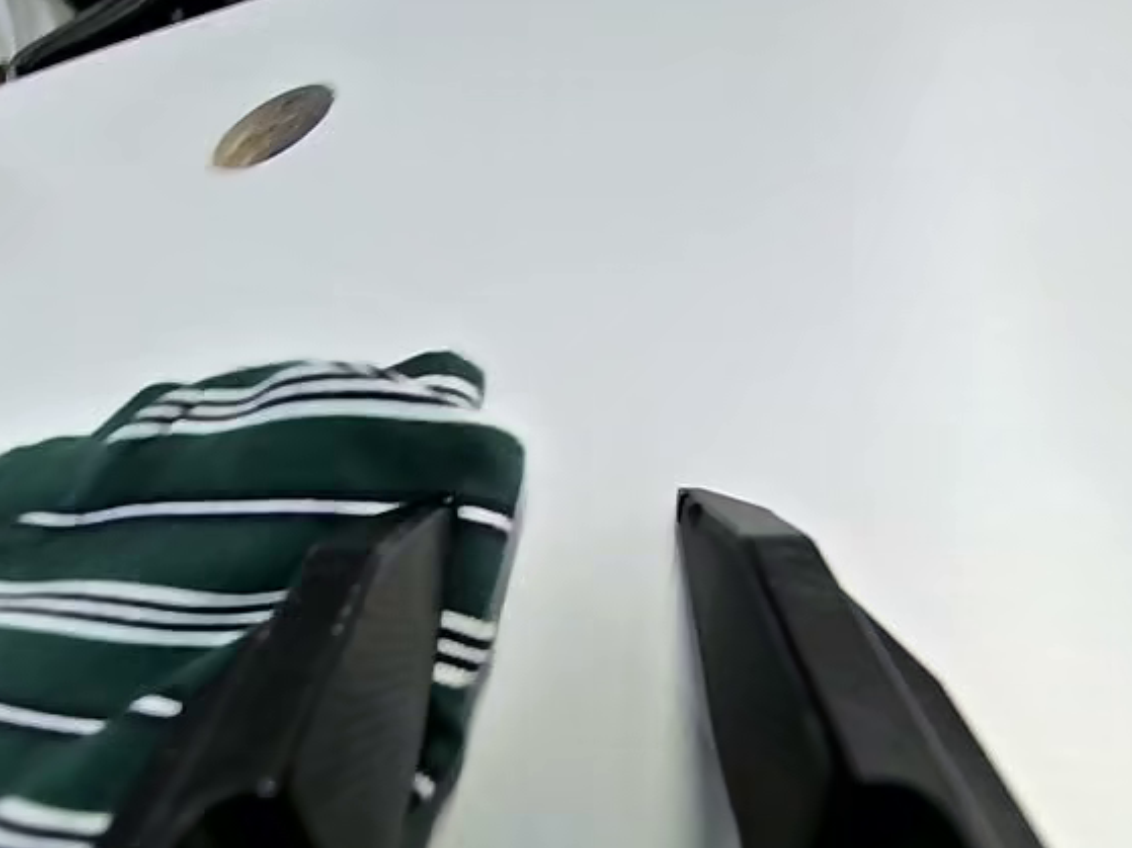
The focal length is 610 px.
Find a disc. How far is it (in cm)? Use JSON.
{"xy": [270, 122], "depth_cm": 24.8}
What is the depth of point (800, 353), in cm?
12.3
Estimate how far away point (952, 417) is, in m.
0.11
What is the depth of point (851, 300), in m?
0.13
